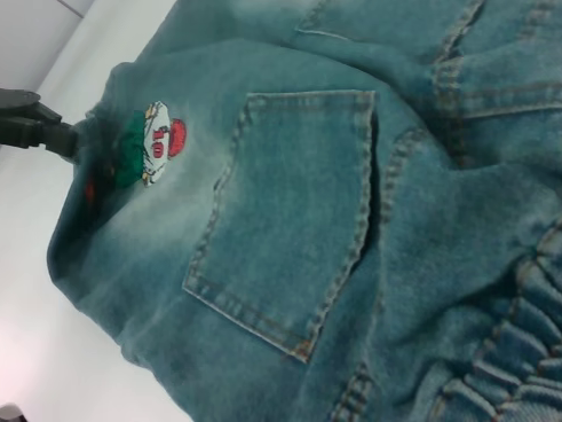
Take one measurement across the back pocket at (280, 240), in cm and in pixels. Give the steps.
True span ≈ 10.7 cm
Opposite edges: (251, 330), (330, 92)
Span in the image = √((330 - 251)² + (330 - 92)²) = 251 px
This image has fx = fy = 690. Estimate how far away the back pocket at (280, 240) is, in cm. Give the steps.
Distance from the camera = focal length · true span / span in the image = 690 · 10.7 / 251 = 29.4 cm
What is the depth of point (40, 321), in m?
0.503
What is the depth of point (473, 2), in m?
0.308
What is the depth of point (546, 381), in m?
0.186
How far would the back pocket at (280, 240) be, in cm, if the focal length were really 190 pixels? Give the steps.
Distance from the camera = focal length · true span / span in the image = 190 · 10.7 / 251 = 8.1 cm
